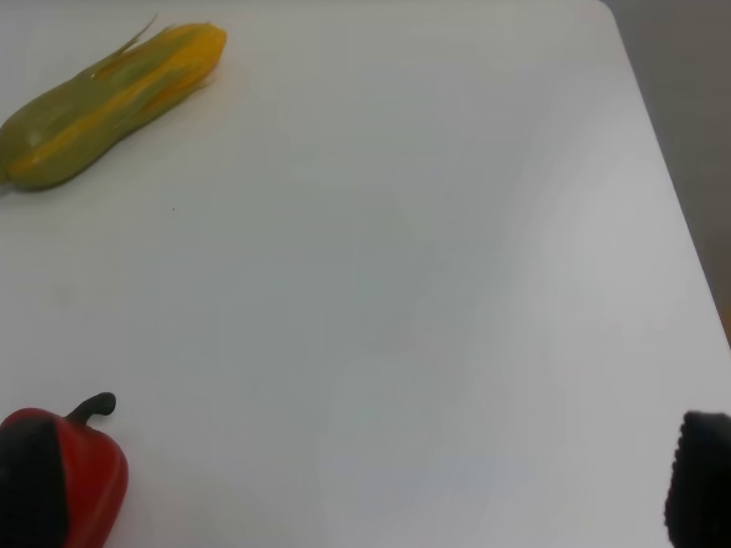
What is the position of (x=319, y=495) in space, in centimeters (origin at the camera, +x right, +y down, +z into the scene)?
(-2.1, 10.2, 34.1)

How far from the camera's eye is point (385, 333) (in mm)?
397

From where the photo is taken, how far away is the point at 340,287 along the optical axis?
41.8cm

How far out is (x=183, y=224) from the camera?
45.4cm

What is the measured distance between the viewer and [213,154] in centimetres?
49.4

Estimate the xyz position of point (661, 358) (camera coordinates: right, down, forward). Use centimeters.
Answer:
(14.7, 4.2, 37.7)

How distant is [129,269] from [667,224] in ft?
1.02

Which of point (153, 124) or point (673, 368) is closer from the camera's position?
point (673, 368)

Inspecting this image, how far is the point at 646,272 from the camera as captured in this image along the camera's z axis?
1.349 ft

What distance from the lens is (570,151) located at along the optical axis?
476mm

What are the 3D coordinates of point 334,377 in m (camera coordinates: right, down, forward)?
(-0.016, 0.053, 0.381)

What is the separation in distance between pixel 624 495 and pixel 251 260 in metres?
0.23

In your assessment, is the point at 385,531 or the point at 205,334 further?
the point at 205,334

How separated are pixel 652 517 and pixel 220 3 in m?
0.49

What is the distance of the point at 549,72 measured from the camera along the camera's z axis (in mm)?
527

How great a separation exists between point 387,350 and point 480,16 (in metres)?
0.31

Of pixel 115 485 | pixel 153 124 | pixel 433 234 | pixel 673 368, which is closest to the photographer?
pixel 115 485

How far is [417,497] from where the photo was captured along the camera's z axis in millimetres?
338

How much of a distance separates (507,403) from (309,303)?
12.0cm

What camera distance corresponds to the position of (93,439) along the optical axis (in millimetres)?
329

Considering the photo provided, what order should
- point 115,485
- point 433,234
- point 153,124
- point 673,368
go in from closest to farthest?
point 115,485 → point 673,368 → point 433,234 → point 153,124

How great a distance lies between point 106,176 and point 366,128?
17.2 cm

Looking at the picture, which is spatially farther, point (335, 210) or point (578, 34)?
point (578, 34)
